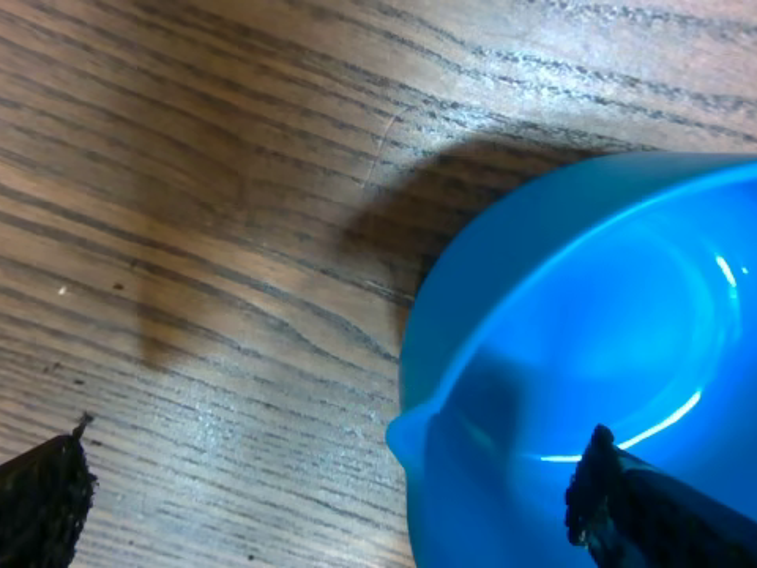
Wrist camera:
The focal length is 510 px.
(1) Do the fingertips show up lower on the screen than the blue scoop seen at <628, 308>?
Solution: Yes.
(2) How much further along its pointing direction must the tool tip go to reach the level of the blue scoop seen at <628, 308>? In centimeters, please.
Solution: Around 2 cm.
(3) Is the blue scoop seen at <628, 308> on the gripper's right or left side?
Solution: Right.
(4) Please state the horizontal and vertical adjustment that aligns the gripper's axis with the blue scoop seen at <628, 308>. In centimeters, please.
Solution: Right: 6 cm and up: 2 cm.
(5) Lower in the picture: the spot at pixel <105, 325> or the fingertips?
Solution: The fingertips.
